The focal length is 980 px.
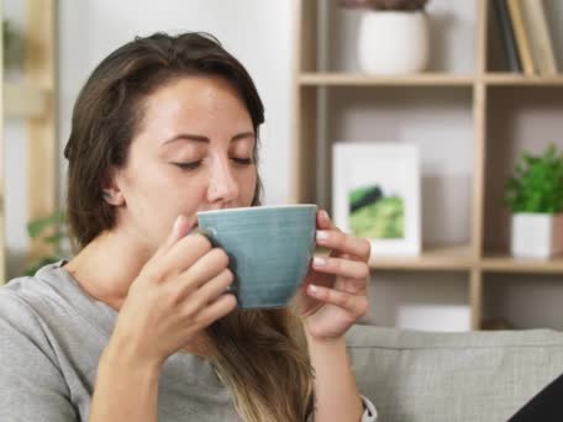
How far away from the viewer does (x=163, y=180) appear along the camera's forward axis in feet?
3.68

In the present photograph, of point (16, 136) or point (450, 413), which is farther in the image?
point (16, 136)

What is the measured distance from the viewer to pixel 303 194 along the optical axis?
2574 mm

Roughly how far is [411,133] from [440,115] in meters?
0.09

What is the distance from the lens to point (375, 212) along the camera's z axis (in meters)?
2.52

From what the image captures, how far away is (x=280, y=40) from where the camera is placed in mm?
2788

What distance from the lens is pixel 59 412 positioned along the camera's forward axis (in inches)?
43.0

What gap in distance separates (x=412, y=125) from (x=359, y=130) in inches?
5.8

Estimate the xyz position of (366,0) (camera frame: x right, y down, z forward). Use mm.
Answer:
(212, -527, 2471)

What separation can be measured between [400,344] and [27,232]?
159 centimetres

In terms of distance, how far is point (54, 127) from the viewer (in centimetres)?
290

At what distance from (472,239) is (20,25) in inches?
57.3

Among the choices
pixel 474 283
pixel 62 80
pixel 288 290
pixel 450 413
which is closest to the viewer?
pixel 288 290

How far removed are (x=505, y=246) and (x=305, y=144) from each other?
0.62m

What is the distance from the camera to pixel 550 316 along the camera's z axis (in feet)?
8.91

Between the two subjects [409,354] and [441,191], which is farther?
[441,191]

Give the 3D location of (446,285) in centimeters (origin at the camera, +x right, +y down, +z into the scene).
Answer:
(46, 21, 278)

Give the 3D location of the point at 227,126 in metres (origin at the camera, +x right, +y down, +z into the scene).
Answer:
(-0.06, -0.10, 1.14)

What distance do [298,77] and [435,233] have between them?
618 mm

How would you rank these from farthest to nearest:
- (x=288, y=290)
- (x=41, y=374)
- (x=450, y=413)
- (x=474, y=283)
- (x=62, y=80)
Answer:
(x=62, y=80), (x=474, y=283), (x=450, y=413), (x=41, y=374), (x=288, y=290)

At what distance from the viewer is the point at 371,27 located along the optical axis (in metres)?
2.51

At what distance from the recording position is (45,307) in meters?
1.18
